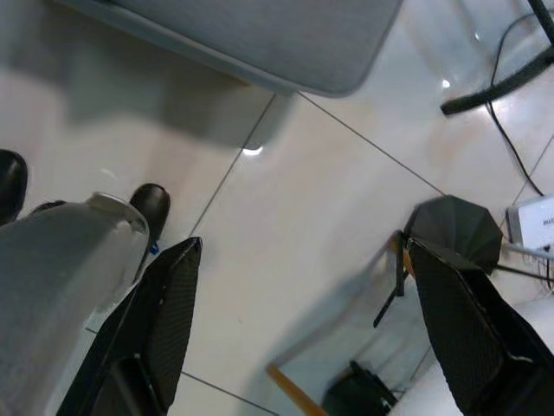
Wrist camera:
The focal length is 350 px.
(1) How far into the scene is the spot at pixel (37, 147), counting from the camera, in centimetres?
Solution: About 54.3 cm.
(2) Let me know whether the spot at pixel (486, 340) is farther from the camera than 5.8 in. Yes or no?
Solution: No.
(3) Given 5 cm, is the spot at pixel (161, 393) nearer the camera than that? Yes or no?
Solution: No.
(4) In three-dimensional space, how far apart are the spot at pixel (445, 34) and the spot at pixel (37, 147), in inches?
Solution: About 29.0 in.
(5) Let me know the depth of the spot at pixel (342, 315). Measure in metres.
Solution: About 0.721 m.
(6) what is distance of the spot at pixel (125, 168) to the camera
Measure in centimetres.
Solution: About 58.2 cm.
